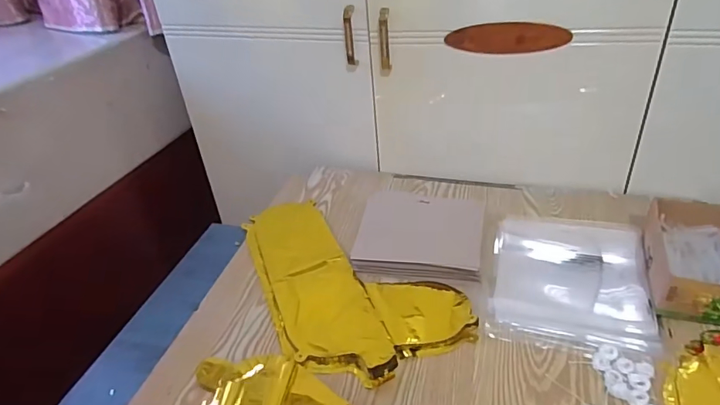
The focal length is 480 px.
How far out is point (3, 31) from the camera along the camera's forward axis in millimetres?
1376

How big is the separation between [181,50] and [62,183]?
1.326 ft

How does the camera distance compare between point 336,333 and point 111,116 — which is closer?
point 336,333

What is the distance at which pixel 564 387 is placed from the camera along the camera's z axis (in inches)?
22.22

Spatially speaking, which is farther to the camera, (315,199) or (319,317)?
(315,199)

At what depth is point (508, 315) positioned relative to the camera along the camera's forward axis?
2.147ft

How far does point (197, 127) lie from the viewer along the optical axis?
1162 mm

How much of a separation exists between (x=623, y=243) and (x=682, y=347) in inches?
8.68

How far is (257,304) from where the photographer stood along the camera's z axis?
0.71 metres

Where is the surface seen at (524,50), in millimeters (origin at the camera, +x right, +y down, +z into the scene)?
(271, -251, 782)

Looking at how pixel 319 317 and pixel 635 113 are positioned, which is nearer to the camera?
pixel 319 317

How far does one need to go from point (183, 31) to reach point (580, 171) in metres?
0.88

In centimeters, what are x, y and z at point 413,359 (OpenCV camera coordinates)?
(6.9, 20.0, 61.0)

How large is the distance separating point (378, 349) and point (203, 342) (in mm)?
242

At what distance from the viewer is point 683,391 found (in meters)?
0.55

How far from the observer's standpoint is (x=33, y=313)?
115.0 cm

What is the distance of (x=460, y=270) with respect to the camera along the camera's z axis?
0.72 meters

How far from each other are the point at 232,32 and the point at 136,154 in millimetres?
428

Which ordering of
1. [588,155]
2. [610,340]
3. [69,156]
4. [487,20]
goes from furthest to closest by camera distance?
[69,156] → [588,155] → [487,20] → [610,340]

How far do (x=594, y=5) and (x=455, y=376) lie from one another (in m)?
0.58

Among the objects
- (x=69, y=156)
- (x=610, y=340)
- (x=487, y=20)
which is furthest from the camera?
(x=69, y=156)

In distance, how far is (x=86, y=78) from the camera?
1052mm

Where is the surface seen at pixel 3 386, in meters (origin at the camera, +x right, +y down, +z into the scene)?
(-0.825, 0.426, 1.120)
